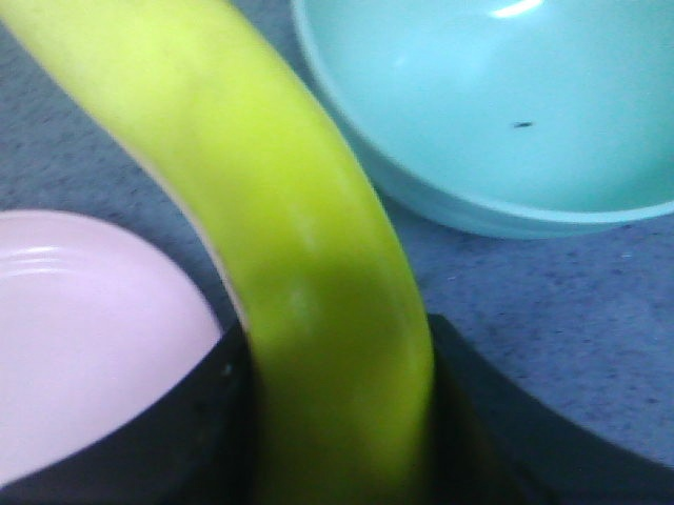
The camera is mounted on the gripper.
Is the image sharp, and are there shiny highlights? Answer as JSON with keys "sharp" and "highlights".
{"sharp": false, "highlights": true}

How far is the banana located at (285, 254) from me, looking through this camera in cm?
Approximately 8 centimetres.

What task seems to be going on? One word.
Grasping

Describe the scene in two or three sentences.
A yellow-green, banana-like object fills the middle of the view, with dark gripper fingers at the bottom edge. A pale pink dish is at the left and a turquoise bowl is at the upper right. They rest on a speckled blue-grey surface.

